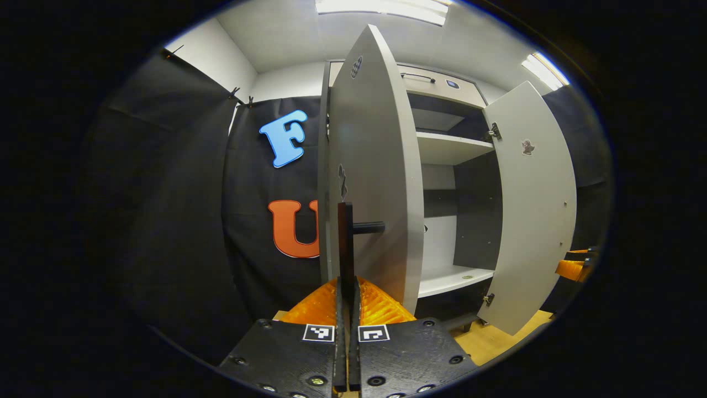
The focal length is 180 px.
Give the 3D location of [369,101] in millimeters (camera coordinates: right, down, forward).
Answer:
(19, -122, 162)

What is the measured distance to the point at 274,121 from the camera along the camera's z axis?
0.785 meters

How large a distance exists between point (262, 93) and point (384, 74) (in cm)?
167.7

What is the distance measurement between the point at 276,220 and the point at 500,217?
845mm

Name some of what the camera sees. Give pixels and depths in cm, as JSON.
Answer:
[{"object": "open cabinet", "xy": [442, 149], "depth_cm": 43.8}]

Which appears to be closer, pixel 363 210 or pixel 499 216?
pixel 363 210

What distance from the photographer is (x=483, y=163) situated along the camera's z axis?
44.7 centimetres

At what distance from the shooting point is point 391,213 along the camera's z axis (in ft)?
0.430

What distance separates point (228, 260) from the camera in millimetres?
586

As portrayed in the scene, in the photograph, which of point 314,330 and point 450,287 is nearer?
point 314,330

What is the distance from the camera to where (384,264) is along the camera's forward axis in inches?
5.42

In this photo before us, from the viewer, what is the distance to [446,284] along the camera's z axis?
1.281ft

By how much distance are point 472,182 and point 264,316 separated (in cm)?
114.8

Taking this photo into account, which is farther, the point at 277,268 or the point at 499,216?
the point at 277,268

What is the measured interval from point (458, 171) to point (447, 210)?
18.9 cm

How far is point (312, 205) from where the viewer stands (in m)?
0.784

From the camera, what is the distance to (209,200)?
1.726ft

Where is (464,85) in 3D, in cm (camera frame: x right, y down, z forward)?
(36.2, -42.6, 36.4)
